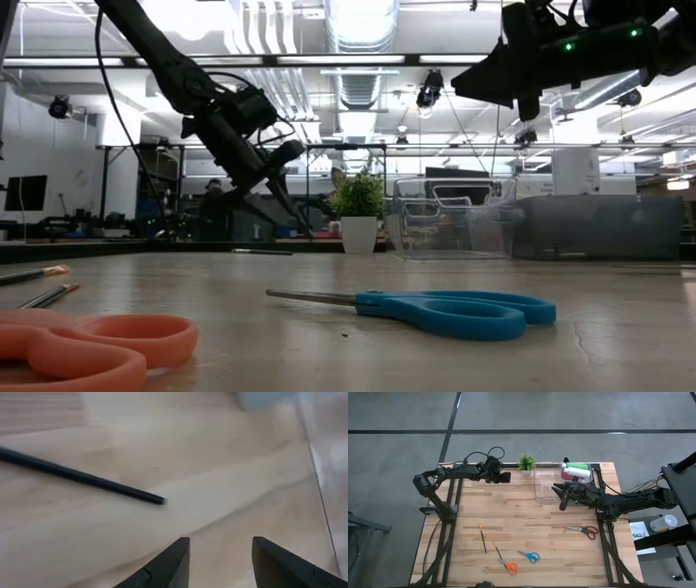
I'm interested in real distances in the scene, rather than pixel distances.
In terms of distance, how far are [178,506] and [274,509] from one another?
0.310ft

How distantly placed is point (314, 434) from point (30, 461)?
0.820ft

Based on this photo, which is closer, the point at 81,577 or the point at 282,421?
the point at 81,577

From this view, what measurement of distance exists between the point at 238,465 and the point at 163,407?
0.237 feet

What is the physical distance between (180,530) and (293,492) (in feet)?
0.41

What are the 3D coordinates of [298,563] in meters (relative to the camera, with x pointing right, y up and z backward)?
(0.040, -0.023, -0.072)

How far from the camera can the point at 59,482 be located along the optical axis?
135 mm

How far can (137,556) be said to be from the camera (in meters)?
0.15

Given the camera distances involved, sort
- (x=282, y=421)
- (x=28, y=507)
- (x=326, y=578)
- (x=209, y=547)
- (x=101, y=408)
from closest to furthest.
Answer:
(x=326, y=578) → (x=28, y=507) → (x=101, y=408) → (x=209, y=547) → (x=282, y=421)

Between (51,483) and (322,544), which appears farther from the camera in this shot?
(322,544)

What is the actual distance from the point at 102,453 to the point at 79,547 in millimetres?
54

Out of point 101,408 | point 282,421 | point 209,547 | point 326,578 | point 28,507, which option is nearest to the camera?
point 326,578

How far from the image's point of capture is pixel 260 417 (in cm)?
20.7

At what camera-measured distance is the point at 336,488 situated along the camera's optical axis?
0.824 ft

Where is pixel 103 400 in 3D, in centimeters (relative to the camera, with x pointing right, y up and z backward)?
(-4.1, 5.2, -15.0)

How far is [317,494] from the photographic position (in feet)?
0.77

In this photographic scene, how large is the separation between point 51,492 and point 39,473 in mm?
11

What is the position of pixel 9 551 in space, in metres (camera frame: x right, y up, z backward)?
(-0.078, -0.030, -0.122)

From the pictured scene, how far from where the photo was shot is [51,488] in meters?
0.13

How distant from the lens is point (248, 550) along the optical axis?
18.7 cm

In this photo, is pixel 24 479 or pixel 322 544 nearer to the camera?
pixel 24 479

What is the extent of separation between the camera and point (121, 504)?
0.484 feet

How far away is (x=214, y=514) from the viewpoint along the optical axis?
0.577 feet
